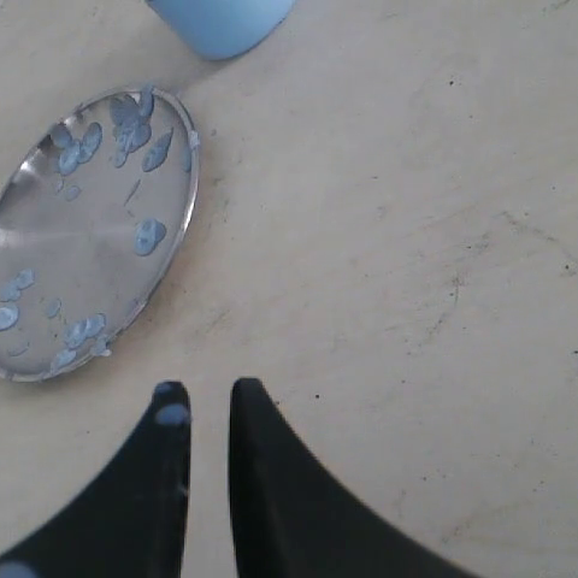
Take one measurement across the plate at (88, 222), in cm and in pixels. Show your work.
True size ≈ 20.3 cm
Opposite edges: (7, 378), (159, 89)
Size in pixels = √((159 - 7)² + (378 - 89)²) = 327 px
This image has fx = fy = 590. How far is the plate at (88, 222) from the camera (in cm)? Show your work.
Depth = focal length · true size / size in pixels = 590 · 20.3 / 327 = 36.6 cm
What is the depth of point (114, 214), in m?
0.381
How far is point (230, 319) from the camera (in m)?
0.289
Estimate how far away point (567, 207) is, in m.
0.216
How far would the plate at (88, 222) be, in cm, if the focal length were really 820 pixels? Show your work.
Depth = focal length · true size / size in pixels = 820 · 20.3 / 327 = 50.9 cm
